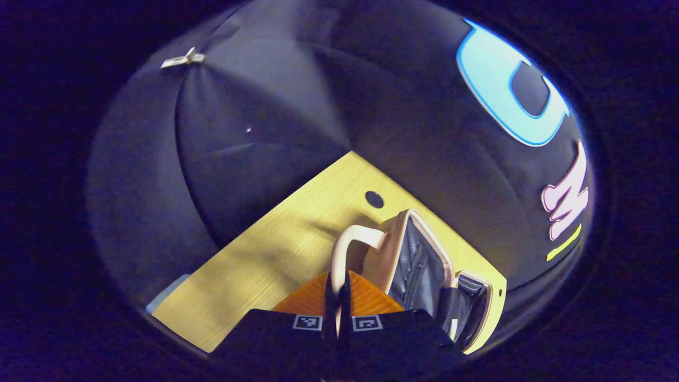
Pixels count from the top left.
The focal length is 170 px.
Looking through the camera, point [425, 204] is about 18.0 in away.
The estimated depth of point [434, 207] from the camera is 17.4 in.
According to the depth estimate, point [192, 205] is 13.3 in from the camera.
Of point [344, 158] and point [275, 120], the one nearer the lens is point [275, 120].
